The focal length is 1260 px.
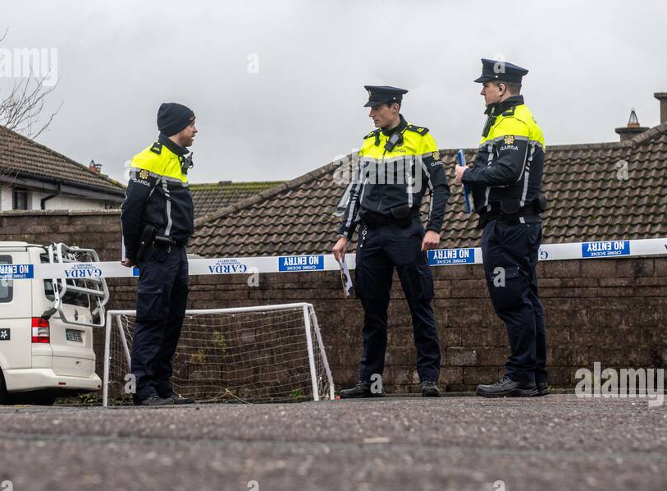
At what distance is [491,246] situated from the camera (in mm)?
8558

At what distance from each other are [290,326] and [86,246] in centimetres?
248

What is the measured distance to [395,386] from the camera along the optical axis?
16.0 m

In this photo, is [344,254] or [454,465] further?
[344,254]

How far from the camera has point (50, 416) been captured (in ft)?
19.9

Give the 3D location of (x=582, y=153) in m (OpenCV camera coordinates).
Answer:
(4.46, -1.65, 22.45)

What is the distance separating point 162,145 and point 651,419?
13.3 ft

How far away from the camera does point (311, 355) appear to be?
1201cm

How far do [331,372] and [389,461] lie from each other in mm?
11932

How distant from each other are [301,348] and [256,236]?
7.58 meters

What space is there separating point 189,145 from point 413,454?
5.08 m

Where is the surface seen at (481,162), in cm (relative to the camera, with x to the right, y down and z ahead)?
(102, -57, 860)

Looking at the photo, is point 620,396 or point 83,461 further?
point 620,396

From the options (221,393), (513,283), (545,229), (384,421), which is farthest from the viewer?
(545,229)

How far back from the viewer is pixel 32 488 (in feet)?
11.6

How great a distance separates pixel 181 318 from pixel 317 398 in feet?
8.08

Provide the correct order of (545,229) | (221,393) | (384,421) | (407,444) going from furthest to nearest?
(545,229)
(221,393)
(384,421)
(407,444)

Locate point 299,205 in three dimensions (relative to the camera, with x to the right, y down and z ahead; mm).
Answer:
(-617, -714, 22649)

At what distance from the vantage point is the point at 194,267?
1124cm

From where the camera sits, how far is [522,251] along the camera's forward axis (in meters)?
8.47

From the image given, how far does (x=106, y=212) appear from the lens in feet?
46.5

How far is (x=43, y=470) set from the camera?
383 centimetres
